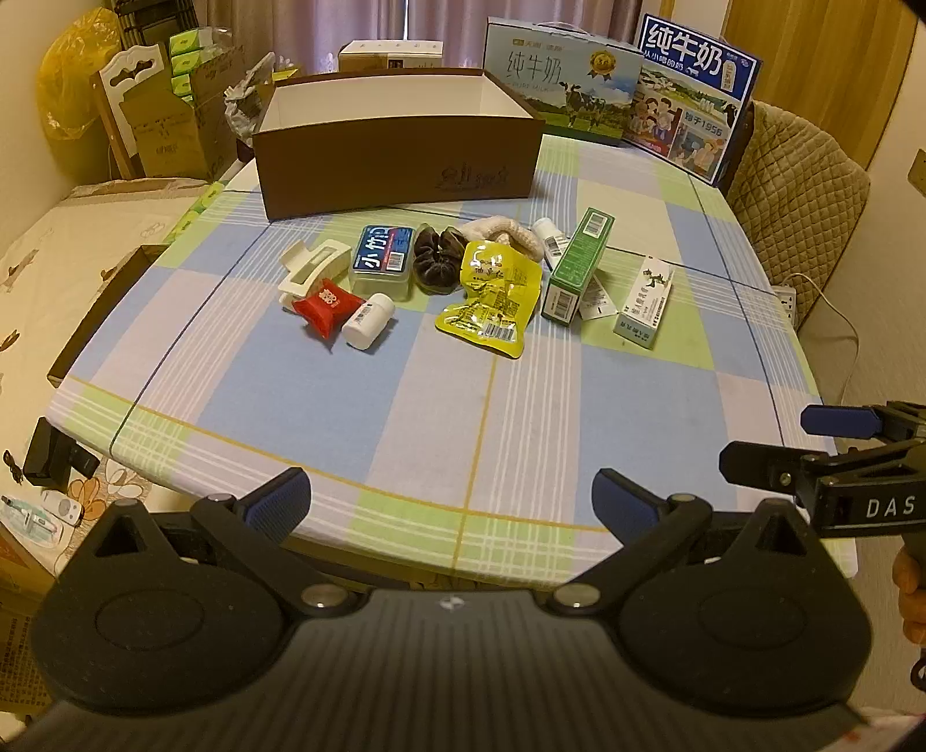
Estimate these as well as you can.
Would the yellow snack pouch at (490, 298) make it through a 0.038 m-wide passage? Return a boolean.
False
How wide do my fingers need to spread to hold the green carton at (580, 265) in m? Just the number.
0.032
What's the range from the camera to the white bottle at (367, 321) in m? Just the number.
0.344
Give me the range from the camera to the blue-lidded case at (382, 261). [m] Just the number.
0.387
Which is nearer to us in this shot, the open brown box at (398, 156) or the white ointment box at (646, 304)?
white ointment box
